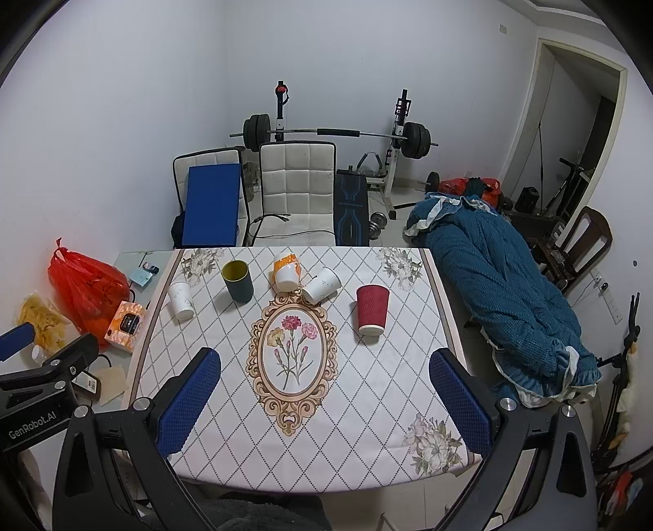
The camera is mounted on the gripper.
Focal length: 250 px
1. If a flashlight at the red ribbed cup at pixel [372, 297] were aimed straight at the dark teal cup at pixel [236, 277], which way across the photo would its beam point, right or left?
Left.
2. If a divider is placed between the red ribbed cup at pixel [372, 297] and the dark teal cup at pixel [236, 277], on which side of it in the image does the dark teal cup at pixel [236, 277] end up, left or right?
Left.
